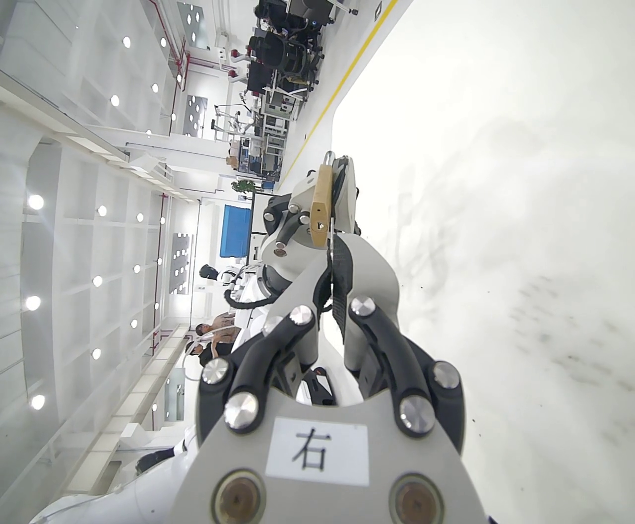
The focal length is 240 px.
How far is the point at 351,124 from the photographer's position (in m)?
0.51

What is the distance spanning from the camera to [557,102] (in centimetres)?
15.5

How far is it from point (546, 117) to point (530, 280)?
12.1cm

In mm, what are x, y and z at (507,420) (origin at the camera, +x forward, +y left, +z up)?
(180, -152, -139)

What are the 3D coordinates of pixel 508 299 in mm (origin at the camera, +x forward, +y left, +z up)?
(186, -152, -40)

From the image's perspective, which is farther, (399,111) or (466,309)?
(399,111)

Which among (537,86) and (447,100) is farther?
(447,100)

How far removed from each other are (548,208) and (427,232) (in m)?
0.12

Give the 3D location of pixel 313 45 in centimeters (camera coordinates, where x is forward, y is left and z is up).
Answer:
(397.5, 13.1, 358.8)

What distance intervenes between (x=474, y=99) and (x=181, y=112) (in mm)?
7598

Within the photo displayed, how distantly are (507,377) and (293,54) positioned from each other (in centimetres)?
501.4

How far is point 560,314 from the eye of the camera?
149mm

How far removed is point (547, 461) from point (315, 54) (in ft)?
16.50

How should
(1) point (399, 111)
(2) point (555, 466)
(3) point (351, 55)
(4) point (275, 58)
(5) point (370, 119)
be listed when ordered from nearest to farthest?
(2) point (555, 466)
(1) point (399, 111)
(5) point (370, 119)
(3) point (351, 55)
(4) point (275, 58)

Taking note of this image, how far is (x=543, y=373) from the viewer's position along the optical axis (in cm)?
15.7

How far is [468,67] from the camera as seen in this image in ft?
0.75

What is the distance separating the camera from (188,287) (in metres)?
6.24

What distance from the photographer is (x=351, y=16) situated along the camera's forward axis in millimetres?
2504

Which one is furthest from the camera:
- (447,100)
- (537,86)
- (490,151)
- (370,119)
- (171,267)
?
(171,267)

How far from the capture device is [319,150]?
11.041 ft

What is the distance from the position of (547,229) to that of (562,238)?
0.47 inches

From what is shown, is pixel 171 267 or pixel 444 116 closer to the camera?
pixel 444 116

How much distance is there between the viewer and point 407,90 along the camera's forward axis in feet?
1.06
